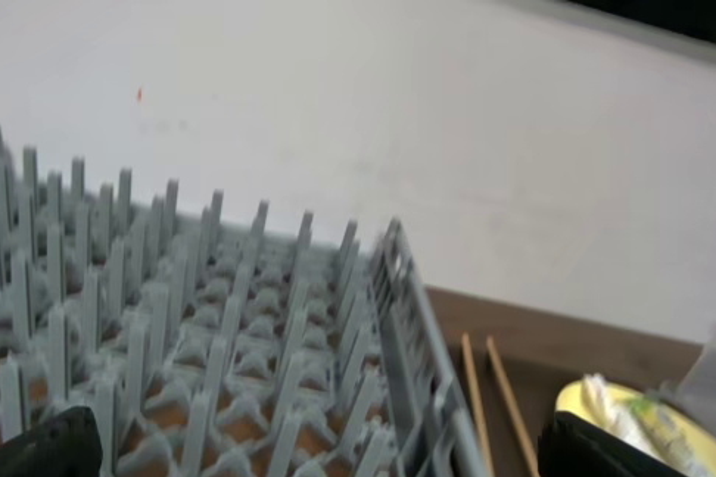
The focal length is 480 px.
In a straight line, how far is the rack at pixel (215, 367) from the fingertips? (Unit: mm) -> 296mm
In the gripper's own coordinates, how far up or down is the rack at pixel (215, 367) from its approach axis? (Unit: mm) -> 165mm down
